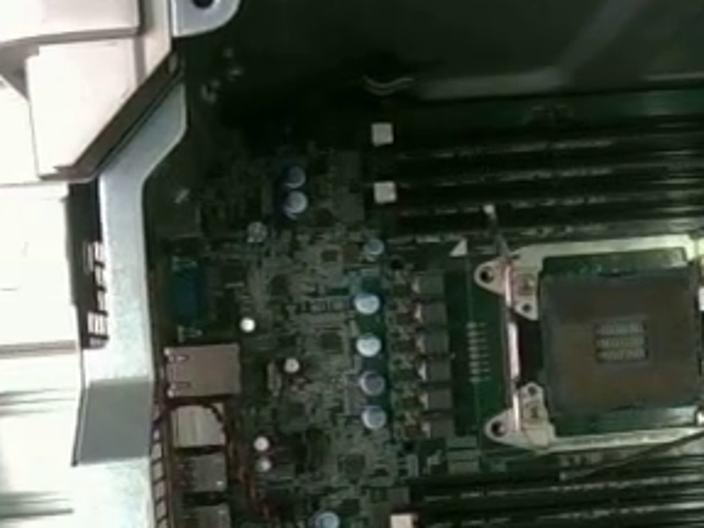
1. Pixel x=671, y=111 — depth? No need to be exact.
Around 36 cm
2. How far does the camera sit from pixel x=609, y=128? No need to be exact.
Around 36 cm
3. Based on this photo, what's the distance between pixel x=138, y=59 and pixel x=695, y=289? No need to be exact.
Around 23 cm
4. Taking depth into account, what's the distance between pixel x=426, y=145 and pixel x=609, y=128? No need to be exact.
Around 7 cm
